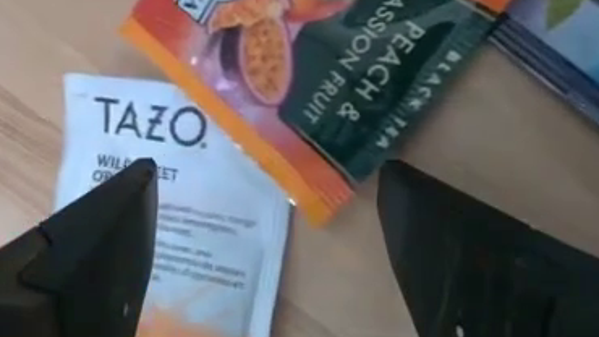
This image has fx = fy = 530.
**If the left and right halves of the photo were swapped, would the white-and-orange sachet located at <182, 242> end up in the right half?
(A) yes
(B) no**
A

**If a box is put right beside the red-orange peach sachet located at <319, 31> on its right-hand side in the picture, is it horizontally closer to the white-and-orange sachet located at <182, 242> than the red-orange peach sachet located at <319, 31> is?
(A) no
(B) yes**
A

